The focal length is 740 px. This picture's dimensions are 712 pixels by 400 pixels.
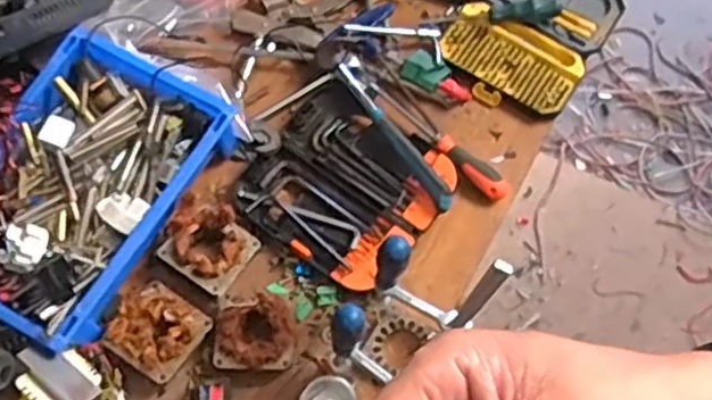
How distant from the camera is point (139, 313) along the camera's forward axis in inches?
31.56

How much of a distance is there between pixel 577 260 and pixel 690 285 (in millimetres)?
258

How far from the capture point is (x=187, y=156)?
0.864m

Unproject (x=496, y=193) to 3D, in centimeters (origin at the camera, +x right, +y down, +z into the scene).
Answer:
(17.1, -0.8, 87.9)

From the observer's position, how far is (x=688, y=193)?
5.631 ft

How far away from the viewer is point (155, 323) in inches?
31.49

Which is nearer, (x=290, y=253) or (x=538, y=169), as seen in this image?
(x=290, y=253)

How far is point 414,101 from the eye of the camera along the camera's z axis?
944 millimetres

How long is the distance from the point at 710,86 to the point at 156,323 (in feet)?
5.334

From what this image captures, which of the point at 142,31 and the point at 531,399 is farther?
the point at 142,31

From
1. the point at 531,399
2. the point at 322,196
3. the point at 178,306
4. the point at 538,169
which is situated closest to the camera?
the point at 531,399

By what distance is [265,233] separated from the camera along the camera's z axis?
87.7 centimetres

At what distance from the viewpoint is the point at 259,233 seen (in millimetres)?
877

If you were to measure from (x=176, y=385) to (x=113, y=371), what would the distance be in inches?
2.65

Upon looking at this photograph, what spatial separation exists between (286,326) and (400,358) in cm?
13.0

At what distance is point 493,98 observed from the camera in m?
0.945

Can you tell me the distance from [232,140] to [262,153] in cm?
3.8

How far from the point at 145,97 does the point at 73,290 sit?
0.230 m

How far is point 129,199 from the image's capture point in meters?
0.819

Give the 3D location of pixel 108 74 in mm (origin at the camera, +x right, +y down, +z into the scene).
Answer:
(-281, -145, 872)

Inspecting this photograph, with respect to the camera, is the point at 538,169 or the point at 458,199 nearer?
the point at 458,199

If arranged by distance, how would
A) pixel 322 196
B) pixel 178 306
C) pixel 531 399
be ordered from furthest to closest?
pixel 322 196
pixel 178 306
pixel 531 399

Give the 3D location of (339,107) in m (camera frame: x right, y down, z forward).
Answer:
(-0.019, -0.119, 0.943)
